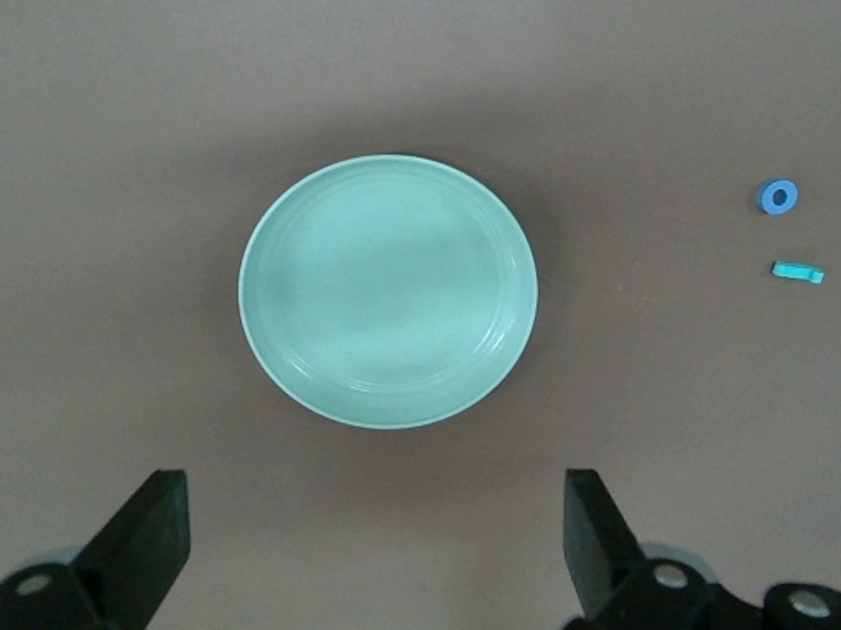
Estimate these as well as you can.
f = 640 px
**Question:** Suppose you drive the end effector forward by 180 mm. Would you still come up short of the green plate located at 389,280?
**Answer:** yes

